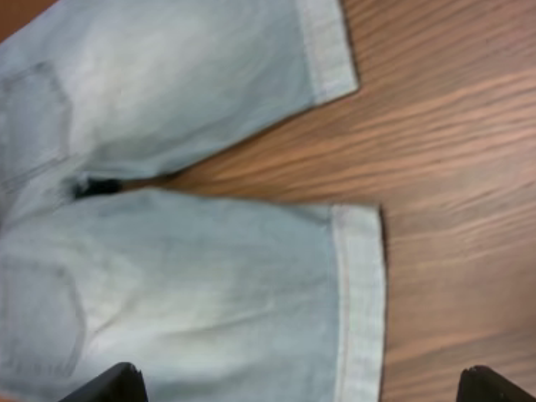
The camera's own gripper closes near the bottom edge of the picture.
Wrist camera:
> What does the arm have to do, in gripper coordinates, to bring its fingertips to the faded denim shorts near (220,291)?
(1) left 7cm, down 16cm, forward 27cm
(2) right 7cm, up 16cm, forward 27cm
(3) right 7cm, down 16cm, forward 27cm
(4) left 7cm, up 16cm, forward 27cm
1
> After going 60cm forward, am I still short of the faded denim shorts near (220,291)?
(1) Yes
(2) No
2
